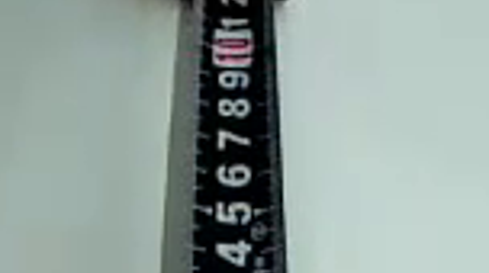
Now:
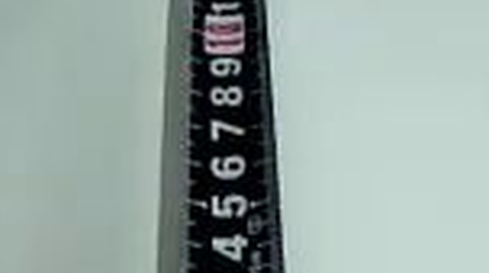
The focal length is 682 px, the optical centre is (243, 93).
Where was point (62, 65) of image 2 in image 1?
[52, 191]
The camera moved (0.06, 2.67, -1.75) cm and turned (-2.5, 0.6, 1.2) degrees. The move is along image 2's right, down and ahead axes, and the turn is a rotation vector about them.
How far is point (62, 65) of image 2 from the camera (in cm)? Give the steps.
Match in image 1: (52, 191)
Lens distortion: too large to triangulate
Depth ≈ 18.6 cm
